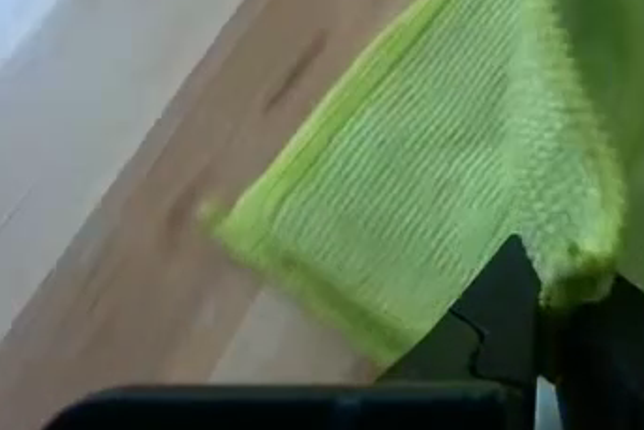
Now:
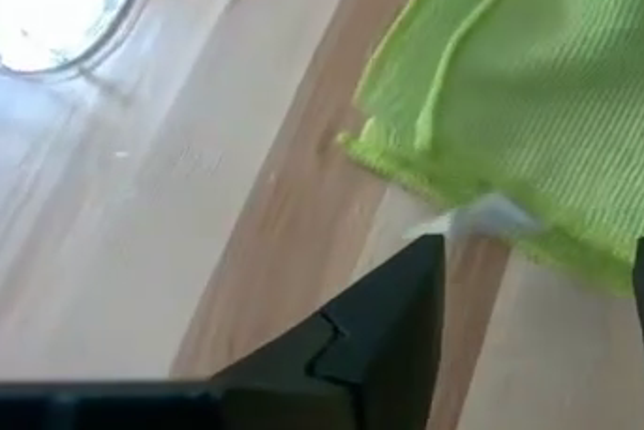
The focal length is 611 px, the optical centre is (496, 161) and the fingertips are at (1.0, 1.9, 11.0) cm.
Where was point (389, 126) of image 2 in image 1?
[274, 209]
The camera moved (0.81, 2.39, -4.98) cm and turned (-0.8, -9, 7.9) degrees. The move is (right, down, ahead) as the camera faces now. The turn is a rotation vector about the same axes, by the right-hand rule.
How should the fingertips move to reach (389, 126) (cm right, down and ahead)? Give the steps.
Same point in image 1: (274, 209)
Lens distortion: small
Corrected for the turn = (274, 209) rotated by (0.8, 9, -7.9) degrees = (385, 221)
Shift in y = 221 - 126 = 95 px
Pixels from centre = 221 - 161 = 60 px
Depth = (focal length × move down - pixels from centre × move ahead) / shift = (611 × 2.39 - 60 × (-4.98)) / 95 = (1460.29 - (-298.8)) / 95 = 1759.09 / 95 = 18.5 cm
Right of the camera = (x - centre x) × depth / focal length = (389 - 496) × 18.5 / 611 = -3.2 cm
Down from the camera = (y - centre y) × depth / focal length = (126 - 161) × 18.5 / 611 = -1.1 cm
Offset = (right, down, depth) - fingertips = (-3.2, -1.1, 18.5) - (1.0, 1.9, 11.0) = (-4.2, -3.0, 7.5) cm
Would the fingertips close on that exact spot? no
